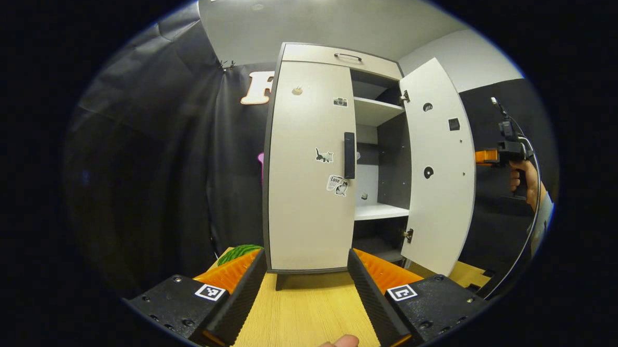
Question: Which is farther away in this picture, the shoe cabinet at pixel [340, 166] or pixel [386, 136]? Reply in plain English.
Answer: I'd go with pixel [386, 136].

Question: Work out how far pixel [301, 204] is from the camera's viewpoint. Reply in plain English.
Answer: Looks like 44.8 cm.

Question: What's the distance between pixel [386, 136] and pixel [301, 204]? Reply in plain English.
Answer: My estimate is 53.9 cm.

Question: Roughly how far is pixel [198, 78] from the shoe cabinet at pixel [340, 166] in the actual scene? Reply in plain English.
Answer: That's roughly 83.1 cm.

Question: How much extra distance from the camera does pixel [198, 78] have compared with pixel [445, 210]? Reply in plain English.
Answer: Estimated 21.9 cm.

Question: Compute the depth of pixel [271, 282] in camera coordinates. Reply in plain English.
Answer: Its depth is about 49.9 cm.

